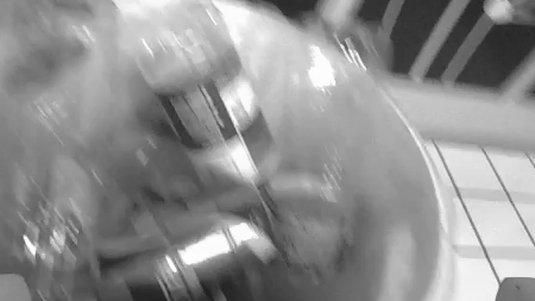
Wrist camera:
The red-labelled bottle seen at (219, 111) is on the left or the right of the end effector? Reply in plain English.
Left, that's it.
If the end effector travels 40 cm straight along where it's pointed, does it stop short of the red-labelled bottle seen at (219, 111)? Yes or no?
No.
